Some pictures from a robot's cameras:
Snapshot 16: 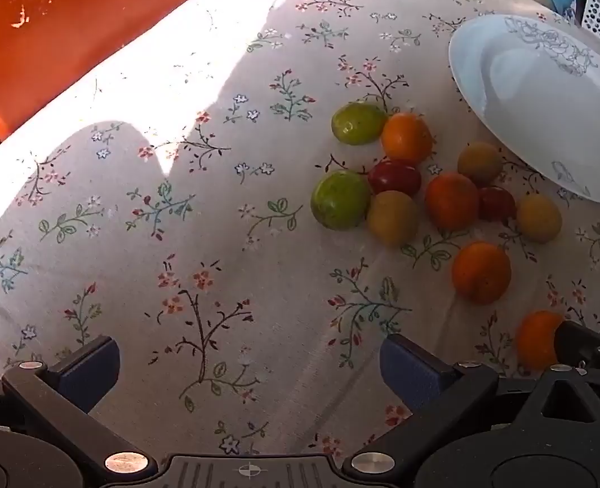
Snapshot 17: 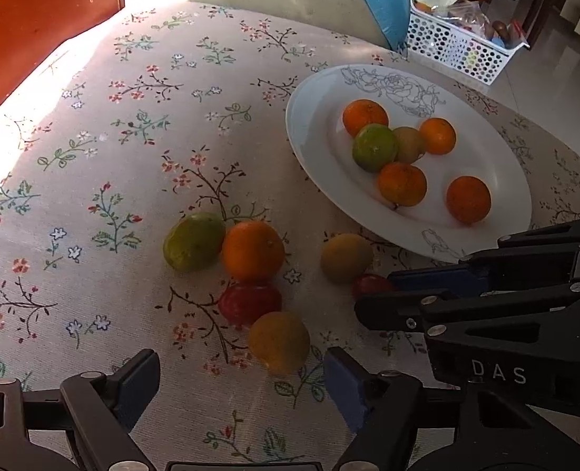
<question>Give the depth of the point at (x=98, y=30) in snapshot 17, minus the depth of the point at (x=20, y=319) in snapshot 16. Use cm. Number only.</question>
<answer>13.7</answer>
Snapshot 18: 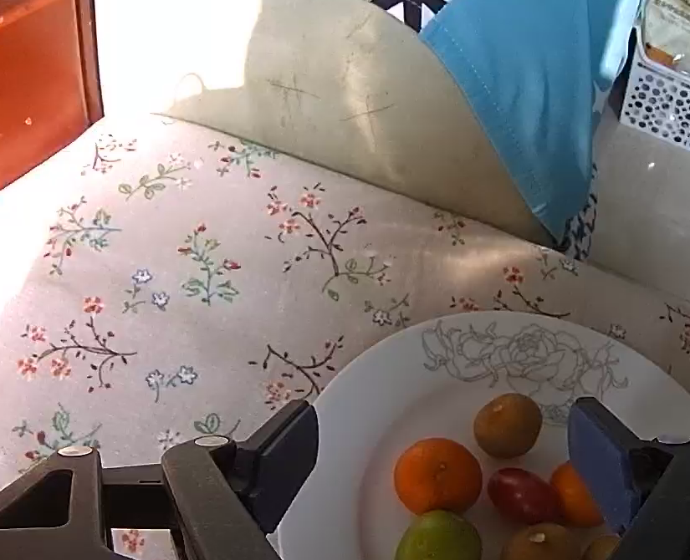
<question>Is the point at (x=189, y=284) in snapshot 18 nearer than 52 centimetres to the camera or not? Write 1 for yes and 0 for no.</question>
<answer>1</answer>
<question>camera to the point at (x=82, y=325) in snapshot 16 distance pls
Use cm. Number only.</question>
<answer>19.5</answer>
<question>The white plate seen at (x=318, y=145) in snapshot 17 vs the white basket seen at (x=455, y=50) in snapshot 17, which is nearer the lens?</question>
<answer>white plate</answer>
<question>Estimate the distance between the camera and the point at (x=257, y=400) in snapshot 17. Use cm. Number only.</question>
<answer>16.8</answer>
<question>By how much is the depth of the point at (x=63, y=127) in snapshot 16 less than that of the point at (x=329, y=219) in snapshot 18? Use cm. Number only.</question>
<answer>7.0</answer>
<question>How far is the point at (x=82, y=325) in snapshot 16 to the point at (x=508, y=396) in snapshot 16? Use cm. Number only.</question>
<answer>19.5</answer>
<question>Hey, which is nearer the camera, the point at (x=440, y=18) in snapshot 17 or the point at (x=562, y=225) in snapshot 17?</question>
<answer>point at (x=562, y=225) in snapshot 17</answer>
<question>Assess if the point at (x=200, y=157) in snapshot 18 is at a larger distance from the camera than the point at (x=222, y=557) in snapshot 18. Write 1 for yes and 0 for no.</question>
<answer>1</answer>
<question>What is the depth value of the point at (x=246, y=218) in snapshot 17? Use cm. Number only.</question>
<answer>23.0</answer>
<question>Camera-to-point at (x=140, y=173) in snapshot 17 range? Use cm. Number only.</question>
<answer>23.6</answer>
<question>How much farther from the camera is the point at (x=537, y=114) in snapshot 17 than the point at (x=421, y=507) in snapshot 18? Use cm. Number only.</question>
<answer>92.9</answer>
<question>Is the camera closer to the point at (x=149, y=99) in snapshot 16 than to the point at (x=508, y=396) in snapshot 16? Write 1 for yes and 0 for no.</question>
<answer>0</answer>
